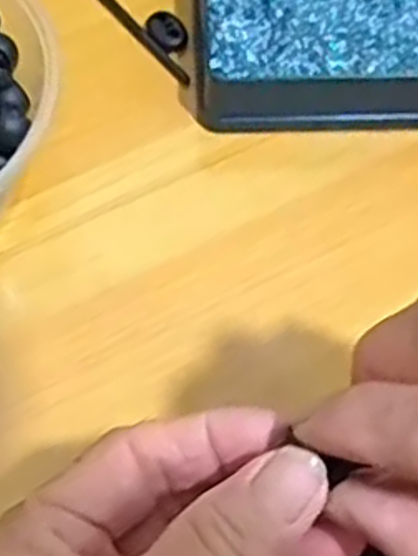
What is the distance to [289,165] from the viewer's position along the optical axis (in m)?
0.384

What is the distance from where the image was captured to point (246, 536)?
211 mm

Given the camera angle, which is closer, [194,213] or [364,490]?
[364,490]

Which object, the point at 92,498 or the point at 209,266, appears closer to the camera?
the point at 92,498

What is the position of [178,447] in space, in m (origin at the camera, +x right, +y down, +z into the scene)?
(-0.008, 0.042, 0.234)

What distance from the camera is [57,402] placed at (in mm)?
332

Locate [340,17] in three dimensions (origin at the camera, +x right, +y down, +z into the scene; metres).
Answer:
(0.056, -0.111, 0.405)

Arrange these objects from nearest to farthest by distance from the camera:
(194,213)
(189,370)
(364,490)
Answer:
(364,490) → (189,370) → (194,213)

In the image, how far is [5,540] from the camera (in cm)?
22.0

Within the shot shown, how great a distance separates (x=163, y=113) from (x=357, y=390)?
21.9cm

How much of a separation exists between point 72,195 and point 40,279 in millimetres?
42

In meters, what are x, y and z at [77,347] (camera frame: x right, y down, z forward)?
(-0.049, 0.026, 0.344)

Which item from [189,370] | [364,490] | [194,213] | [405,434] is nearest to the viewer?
[405,434]

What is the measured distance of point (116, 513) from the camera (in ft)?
0.756

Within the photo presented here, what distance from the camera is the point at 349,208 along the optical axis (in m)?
0.374

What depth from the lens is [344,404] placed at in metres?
0.209

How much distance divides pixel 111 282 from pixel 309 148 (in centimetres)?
10.0

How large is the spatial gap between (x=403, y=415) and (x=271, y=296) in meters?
0.159

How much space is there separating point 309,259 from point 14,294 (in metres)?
0.114

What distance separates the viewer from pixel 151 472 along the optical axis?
9.21 inches

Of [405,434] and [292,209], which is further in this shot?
[292,209]

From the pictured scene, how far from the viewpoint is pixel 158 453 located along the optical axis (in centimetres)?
23.4

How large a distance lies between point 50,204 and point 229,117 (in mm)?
82
